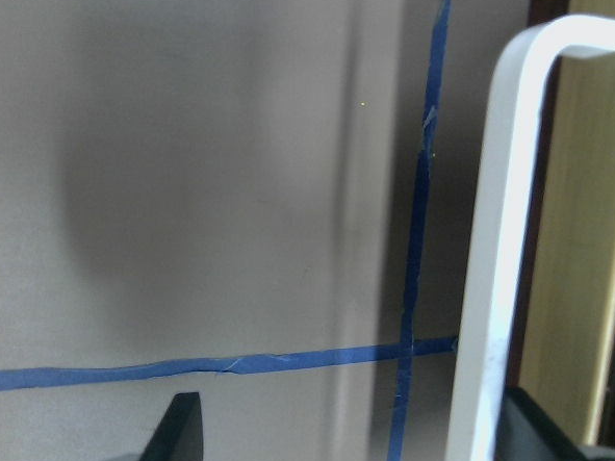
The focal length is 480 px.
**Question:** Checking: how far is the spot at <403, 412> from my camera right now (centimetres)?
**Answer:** 31.4 centimetres

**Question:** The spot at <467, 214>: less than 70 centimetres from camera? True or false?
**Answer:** true

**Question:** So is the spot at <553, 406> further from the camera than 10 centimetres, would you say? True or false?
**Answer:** true

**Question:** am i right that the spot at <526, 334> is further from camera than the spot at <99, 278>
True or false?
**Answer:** false

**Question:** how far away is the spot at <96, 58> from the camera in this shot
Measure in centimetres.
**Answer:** 22.1 centimetres

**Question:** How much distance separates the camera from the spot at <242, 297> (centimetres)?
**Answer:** 26.4 centimetres

